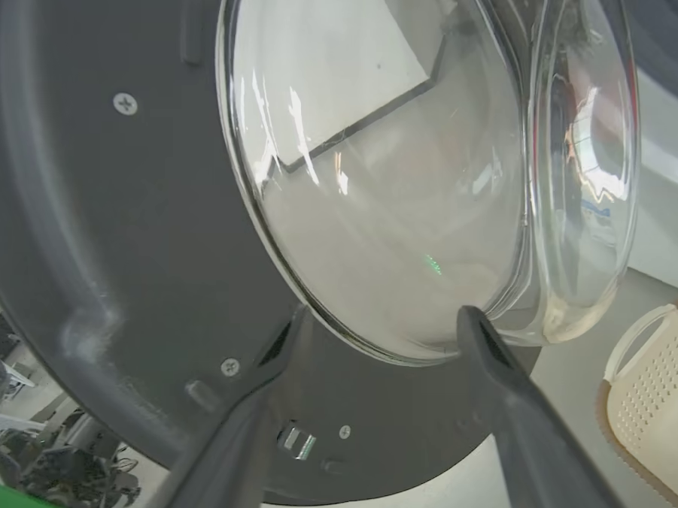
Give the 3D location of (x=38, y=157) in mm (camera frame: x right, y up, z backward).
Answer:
(-96, 31, -122)

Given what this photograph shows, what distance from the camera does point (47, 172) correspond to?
123 mm

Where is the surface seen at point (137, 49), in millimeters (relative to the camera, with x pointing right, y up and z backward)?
(-71, 72, -133)

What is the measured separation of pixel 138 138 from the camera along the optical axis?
0.137 m

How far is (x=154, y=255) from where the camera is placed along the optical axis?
0.142 m

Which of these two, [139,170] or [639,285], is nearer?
[139,170]

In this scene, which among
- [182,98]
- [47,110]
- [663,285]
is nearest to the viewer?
[47,110]

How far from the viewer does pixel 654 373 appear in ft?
1.182

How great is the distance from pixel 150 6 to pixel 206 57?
24mm

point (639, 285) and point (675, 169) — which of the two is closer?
point (675, 169)

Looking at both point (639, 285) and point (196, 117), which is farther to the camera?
point (639, 285)

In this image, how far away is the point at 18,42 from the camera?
4.54 inches

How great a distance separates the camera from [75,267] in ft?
0.430

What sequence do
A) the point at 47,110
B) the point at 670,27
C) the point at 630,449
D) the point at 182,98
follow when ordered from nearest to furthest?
the point at 47,110 < the point at 182,98 < the point at 670,27 < the point at 630,449

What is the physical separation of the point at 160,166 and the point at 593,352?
0.629m

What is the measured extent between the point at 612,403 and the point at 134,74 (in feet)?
1.519

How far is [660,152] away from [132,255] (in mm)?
455

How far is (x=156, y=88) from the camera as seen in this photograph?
13.8 centimetres

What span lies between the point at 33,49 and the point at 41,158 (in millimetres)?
33

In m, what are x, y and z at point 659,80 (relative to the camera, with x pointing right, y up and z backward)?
(0.281, 0.154, -0.291)

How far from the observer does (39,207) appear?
0.409ft

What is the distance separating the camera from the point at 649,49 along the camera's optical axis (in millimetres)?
291

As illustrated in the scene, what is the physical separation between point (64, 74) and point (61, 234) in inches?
2.05
